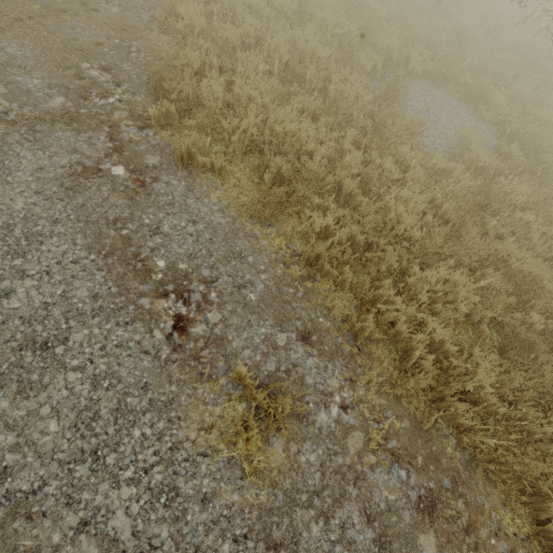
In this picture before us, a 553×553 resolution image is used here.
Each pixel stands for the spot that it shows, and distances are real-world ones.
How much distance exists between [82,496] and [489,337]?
4625mm

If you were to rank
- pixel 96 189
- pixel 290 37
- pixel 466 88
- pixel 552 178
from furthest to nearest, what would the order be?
1. pixel 466 88
2. pixel 290 37
3. pixel 552 178
4. pixel 96 189

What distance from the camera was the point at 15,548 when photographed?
197cm

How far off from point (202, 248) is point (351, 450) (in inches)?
101

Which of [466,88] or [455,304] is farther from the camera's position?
[466,88]

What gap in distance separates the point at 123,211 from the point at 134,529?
2.92 m

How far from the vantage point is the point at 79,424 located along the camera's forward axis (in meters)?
2.36

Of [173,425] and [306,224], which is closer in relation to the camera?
[173,425]

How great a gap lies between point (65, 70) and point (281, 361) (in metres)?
5.09

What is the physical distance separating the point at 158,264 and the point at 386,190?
3.47 metres

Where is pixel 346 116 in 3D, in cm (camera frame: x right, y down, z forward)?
(119, -273, 504)

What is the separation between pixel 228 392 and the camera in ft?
9.06

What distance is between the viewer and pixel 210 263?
3.37 m

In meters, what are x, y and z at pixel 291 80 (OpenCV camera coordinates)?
(0.29, -3.70, 5.61)

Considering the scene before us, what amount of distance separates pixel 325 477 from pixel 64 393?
7.51 feet

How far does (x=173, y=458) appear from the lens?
242cm

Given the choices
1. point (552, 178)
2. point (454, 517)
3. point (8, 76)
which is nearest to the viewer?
point (454, 517)

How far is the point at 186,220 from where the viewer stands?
3.58 meters

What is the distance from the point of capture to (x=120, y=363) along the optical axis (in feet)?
8.68

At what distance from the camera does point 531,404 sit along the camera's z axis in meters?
3.37

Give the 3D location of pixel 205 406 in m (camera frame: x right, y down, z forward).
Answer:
(-0.63, 1.15, 2.65)

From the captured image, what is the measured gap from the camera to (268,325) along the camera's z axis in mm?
3192
